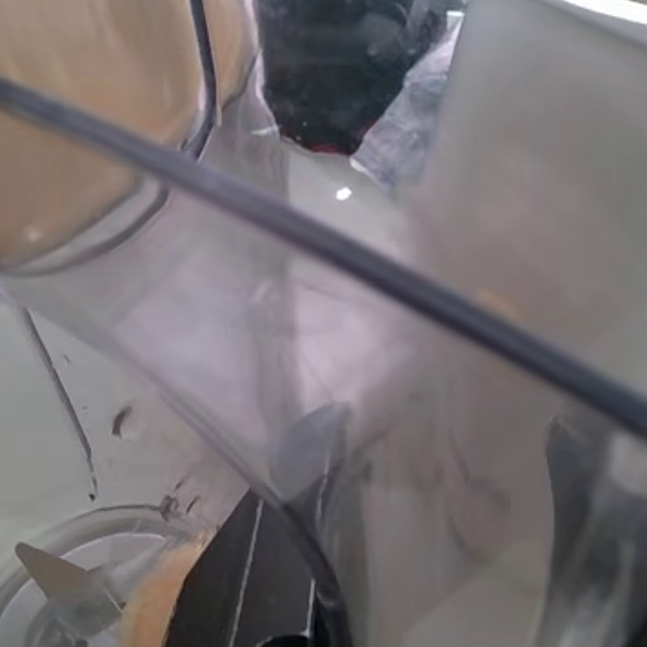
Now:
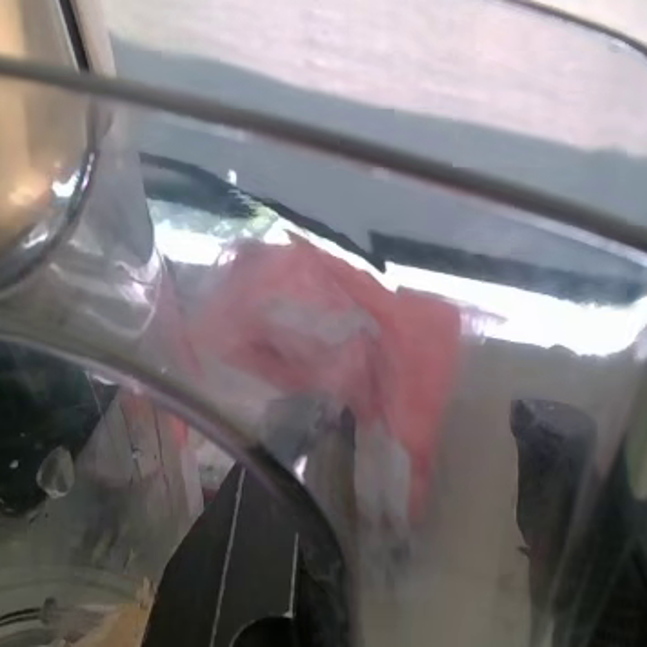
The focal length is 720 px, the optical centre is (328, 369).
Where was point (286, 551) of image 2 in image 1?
on the gripper
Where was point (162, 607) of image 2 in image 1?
on the gripper
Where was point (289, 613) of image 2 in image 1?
on the gripper
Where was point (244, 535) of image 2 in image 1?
on the gripper
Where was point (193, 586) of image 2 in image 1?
on the gripper
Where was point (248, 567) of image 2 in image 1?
on the gripper
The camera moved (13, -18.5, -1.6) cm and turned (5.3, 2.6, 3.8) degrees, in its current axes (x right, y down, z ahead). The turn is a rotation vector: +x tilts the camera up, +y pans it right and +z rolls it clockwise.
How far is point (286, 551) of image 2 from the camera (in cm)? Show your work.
In image 1: it moves with the camera, so can't triangulate
Depth by eye ≈ 6.9 cm
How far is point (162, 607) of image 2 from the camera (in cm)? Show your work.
In image 1: it moves with the camera, so can't triangulate
Depth by eye ≈ 6.5 cm
